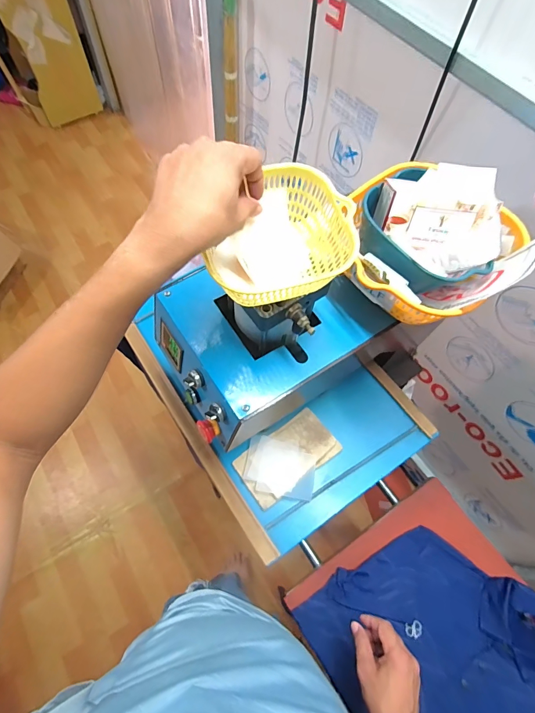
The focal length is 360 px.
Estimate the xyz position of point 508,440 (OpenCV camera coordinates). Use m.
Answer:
(0.622, 0.225, 0.967)

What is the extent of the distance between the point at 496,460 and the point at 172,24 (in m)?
1.890

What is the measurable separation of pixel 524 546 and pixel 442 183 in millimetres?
1117

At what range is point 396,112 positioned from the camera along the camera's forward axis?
2.566 ft

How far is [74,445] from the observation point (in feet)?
4.808

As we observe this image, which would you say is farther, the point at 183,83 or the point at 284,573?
the point at 183,83

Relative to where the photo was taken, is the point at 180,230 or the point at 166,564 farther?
the point at 166,564

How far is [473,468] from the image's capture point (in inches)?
45.69

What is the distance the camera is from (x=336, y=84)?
884 millimetres

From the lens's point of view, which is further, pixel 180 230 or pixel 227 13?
pixel 227 13

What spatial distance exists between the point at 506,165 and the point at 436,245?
12.63 inches

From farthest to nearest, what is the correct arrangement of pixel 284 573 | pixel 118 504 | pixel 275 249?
pixel 118 504 → pixel 284 573 → pixel 275 249

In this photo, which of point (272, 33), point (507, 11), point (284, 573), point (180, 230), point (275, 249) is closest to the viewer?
point (180, 230)

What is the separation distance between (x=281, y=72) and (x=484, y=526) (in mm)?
1516

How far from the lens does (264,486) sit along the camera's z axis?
619mm

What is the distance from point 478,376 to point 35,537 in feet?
5.235

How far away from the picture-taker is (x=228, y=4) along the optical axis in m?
0.986

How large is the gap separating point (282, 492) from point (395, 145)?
2.505 feet

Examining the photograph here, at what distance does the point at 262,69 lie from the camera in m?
1.090

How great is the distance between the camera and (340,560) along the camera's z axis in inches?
26.93

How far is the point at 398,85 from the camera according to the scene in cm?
75.1

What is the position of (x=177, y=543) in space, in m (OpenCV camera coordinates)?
(-0.357, 0.735, 1.339)

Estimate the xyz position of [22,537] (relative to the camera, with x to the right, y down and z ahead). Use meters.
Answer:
(-0.929, 0.687, 1.256)
